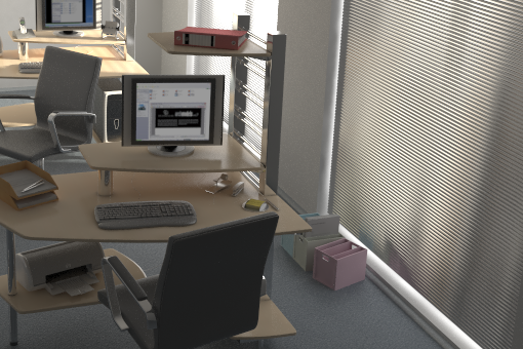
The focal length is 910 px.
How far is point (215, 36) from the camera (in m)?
4.528
